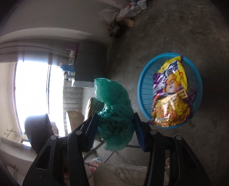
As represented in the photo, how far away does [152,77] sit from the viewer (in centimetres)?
36.5

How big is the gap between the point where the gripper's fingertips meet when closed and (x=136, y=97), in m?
0.548

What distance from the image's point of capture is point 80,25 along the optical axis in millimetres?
767

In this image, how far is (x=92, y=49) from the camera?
1033 mm

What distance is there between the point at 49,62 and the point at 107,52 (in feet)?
2.989

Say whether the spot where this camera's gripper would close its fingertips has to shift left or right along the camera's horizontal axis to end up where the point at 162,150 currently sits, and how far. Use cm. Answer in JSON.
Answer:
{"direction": "right", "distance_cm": 3.5}

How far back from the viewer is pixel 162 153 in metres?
0.049

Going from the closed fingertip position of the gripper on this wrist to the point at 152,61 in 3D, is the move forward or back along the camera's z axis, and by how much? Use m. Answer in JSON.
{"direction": "forward", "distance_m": 0.179}

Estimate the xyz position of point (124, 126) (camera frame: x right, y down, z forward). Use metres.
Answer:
(0.009, 0.041, 0.106)

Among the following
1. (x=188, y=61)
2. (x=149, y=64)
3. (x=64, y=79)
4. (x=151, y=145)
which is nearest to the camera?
(x=151, y=145)

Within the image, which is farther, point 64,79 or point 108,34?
point 64,79

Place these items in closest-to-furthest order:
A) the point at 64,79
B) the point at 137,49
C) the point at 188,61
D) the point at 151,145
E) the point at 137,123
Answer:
the point at 151,145 → the point at 137,123 → the point at 188,61 → the point at 137,49 → the point at 64,79

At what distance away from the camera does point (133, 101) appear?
67.9 cm

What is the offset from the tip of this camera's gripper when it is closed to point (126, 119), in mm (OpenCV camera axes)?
(11, -5, -21)

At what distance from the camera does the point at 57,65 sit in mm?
1060

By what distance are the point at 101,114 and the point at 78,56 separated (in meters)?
1.040

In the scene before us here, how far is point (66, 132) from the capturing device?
2.206 meters

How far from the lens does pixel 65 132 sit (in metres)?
2.200

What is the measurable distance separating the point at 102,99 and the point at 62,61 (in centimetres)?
137.7

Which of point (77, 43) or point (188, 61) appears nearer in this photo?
point (188, 61)

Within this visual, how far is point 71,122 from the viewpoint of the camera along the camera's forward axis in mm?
472

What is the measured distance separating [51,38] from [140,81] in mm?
1413

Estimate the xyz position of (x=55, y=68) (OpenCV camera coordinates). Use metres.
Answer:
(-1.614, -0.689, 1.812)

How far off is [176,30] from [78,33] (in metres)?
1.088

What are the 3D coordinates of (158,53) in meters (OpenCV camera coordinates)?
(0.271, -0.268, 0.485)

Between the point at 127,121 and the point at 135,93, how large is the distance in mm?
575

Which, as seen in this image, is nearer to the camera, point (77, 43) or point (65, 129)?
point (77, 43)
